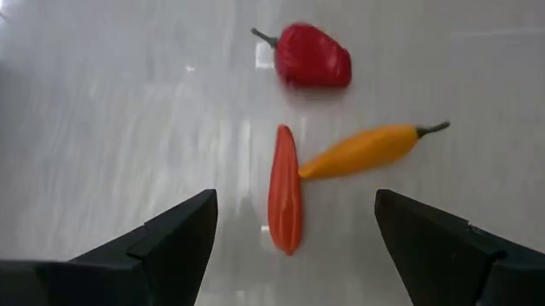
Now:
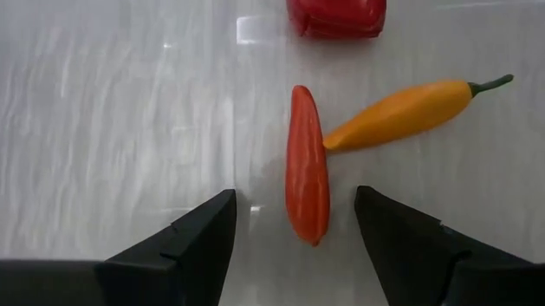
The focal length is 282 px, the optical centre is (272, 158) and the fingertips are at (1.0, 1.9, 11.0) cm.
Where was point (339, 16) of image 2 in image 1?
[313, 74]
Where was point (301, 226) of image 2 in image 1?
[280, 238]
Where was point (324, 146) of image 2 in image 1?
[299, 174]
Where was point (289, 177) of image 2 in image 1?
[271, 198]
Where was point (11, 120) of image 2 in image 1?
[58, 147]
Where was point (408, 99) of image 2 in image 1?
[366, 139]
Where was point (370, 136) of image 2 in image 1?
[336, 168]
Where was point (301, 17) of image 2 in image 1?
[285, 74]
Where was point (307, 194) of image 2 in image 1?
[284, 213]
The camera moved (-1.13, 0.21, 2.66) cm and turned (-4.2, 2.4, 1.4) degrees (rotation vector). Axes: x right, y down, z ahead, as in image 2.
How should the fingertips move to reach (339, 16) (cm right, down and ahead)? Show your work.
Same point in image 1: (313, 74)
Lens distortion: small
Without the rotation = (313, 74) rotated by (4.2, -2.4, -1.4) degrees = (300, 51)
Disparity in x = 300 - 339 = -39 px
Pixels from centre = 300 - 272 = 28 px
Depth = (focal length * move right - pixels from centre * move ahead) / disparity = (282 * (-1.13) - 28 * 2.66) / (-39) = (-318.66 - 74.48) / (-39) = -393.14 / (-39) = 10.1 cm
Right of the camera = (x - centre x) * depth / focal length = (339 - 272) * 10.1 / 282 = 2.4 cm
Down from the camera = (y - centre y) * depth / focal length = (16 - 158) * 10.1 / 282 = -5.1 cm
Offset = (right, down, depth) - fingertips = (2.4, -5.1, 10.1) - (1.0, 1.9, 11.0) = (1.4, -7.0, -0.9) cm
If I closed now, would that point be between the fingertips? no
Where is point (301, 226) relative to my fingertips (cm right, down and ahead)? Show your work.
Same point in image 1: (280, 238)
Lens distortion: small
Without the rotation = (280, 238) rotated by (4.2, -2.4, -1.4) degrees = (270, 216)
Disparity in x = 270 - 301 = -31 px
Pixels from centre = 270 - 272 = -2 px
Depth = (focal length * move right - pixels from centre * move ahead) / disparity = (282 * (-1.13) - (-2) * 2.66) / (-31) = (-318.66 - (-5.32)) / (-31) = -313.34 / (-31) = 10.1 cm
Right of the camera = (x - centre x) * depth / focal length = (301 - 272) * 10.1 / 282 = 1.0 cm
Down from the camera = (y - centre y) * depth / focal length = (226 - 158) * 10.1 / 282 = 2.4 cm
Offset = (right, down, depth) - fingertips = (1.0, 2.4, 10.1) - (1.0, 1.9, 11.0) = (0.0, 0.5, -0.9) cm
If I closed now, would that point be between the fingertips? yes
